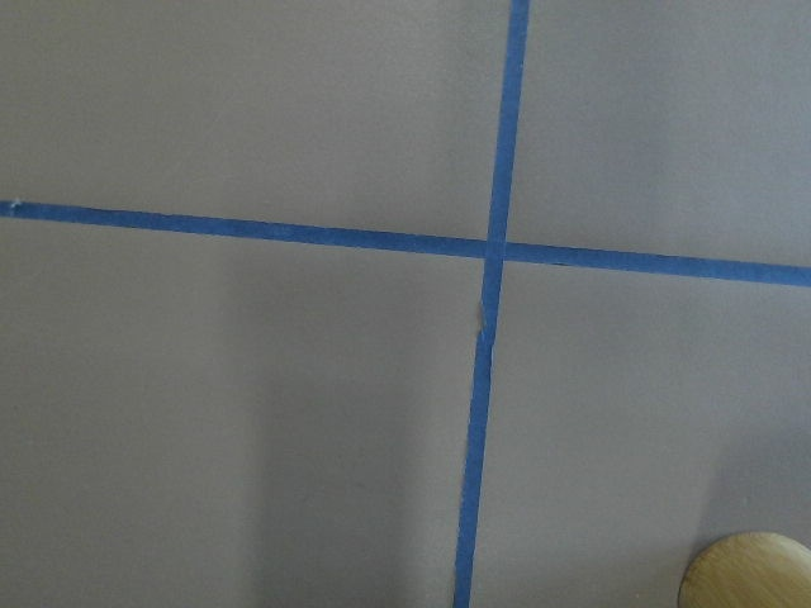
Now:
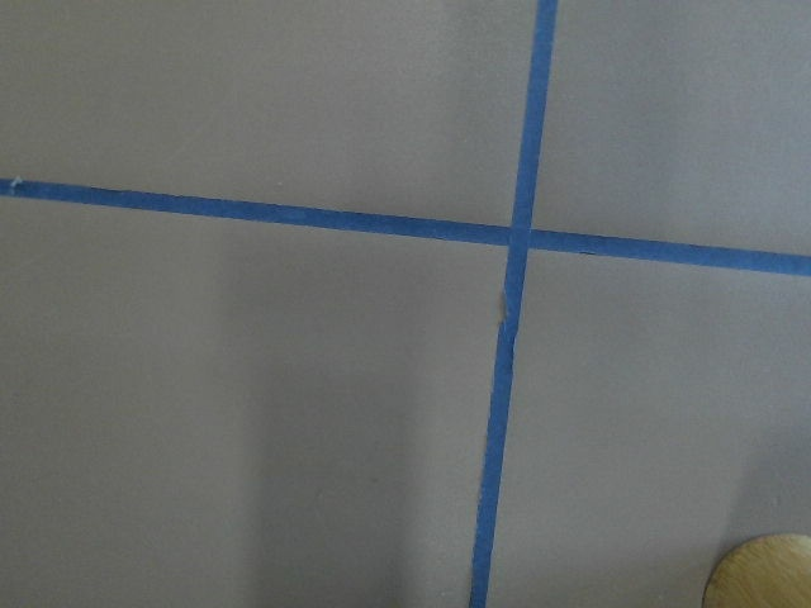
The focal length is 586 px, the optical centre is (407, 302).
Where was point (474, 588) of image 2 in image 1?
[457, 589]
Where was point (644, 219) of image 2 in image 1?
[613, 231]
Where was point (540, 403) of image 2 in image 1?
[518, 408]
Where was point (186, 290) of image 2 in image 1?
[178, 305]
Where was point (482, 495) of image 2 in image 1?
[463, 499]
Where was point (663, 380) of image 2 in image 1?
[635, 385]
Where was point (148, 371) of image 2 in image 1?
[142, 383]
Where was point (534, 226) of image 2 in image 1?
[508, 238]
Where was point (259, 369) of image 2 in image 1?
[248, 379]
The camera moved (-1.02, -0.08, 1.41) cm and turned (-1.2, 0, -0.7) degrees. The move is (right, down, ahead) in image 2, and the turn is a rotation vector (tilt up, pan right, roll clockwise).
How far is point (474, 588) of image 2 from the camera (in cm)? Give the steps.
Match in image 1: (457, 589)
Lens distortion: small
Without the rotation = (457, 589) rotated by (1.2, 0, 0.7) degrees = (453, 575)
Disparity in x = 453 - 474 = -21 px
Pixels from centre = 453 - 407 = 46 px
Depth = (focal length × move right - pixels from centre × move ahead) / disparity = (586 × (-1.02) - 46 × 1.41) / (-21) = (-597.72 - 64.86) / (-21) = -662.58 / (-21) = 31.6 cm
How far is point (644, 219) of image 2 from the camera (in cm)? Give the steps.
Match in image 1: (613, 231)
Lens distortion: small
Without the rotation = (613, 231) rotated by (1.2, 0, 0.7) degrees = (614, 221)
Disparity in x = 614 - 644 = -30 px
Pixels from centre = 614 - 407 = 207 px
Depth = (focal length × move right - pixels from centre × move ahead) / disparity = (586 × (-1.02) - 207 × 1.41) / (-30) = (-597.72 - 291.87) / (-30) = -889.59 / (-30) = 29.7 cm
